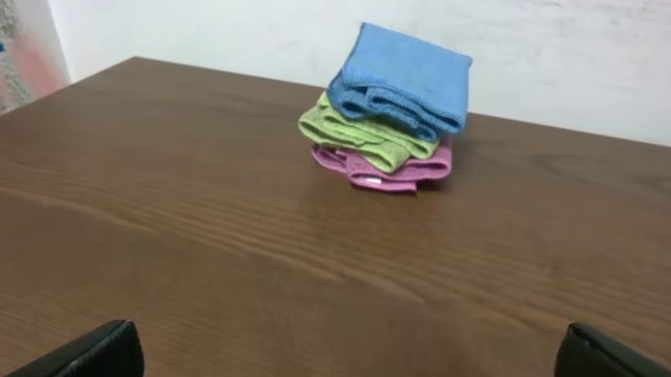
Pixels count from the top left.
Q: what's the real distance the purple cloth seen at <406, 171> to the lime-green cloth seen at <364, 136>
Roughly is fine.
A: My estimate is 5 centimeters.
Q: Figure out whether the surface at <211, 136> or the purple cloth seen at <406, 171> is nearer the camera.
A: The purple cloth seen at <406, 171>, by the look of it.
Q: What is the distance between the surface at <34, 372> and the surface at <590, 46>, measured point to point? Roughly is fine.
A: The distance is about 63 centimeters.
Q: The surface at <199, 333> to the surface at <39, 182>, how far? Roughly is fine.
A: Just about 25 centimeters.
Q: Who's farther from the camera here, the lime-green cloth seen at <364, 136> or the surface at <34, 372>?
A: It's the lime-green cloth seen at <364, 136>.
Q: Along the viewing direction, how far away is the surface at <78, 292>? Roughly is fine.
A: The depth is 32 centimeters.
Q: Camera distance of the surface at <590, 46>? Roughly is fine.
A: 55 centimeters.
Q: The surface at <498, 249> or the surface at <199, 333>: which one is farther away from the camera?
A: The surface at <498, 249> is farther.
